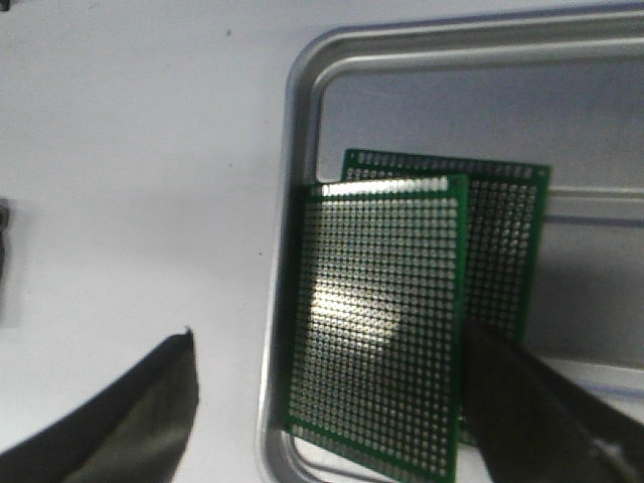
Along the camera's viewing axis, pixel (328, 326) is 15 centimetres out.
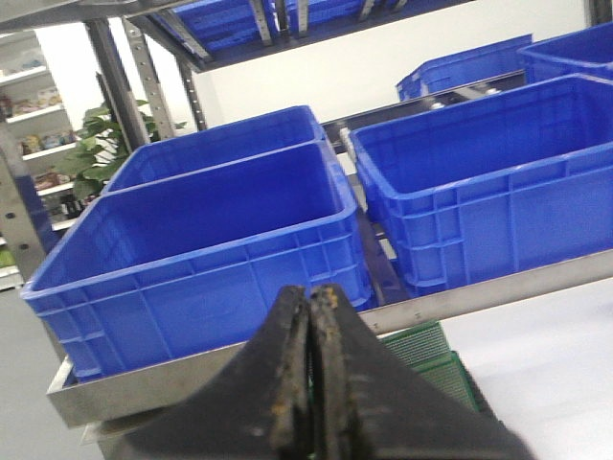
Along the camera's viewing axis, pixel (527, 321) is 57 centimetres out.
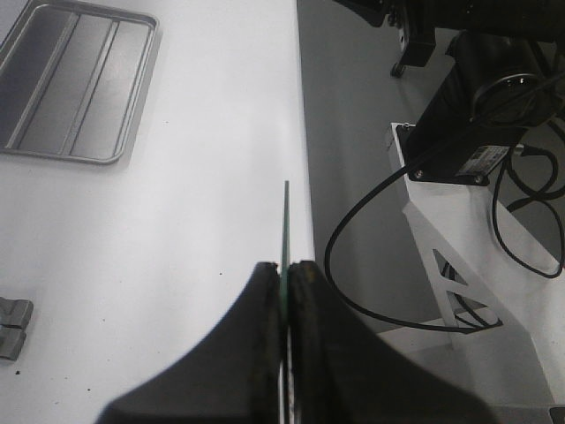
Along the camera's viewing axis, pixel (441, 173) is 46 centimetres out.
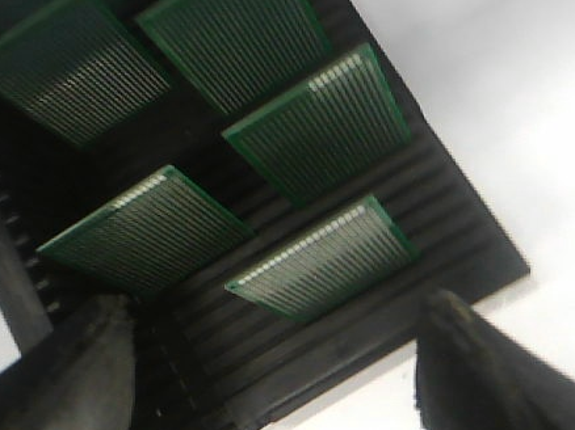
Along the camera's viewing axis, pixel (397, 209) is 28 centimetres out.
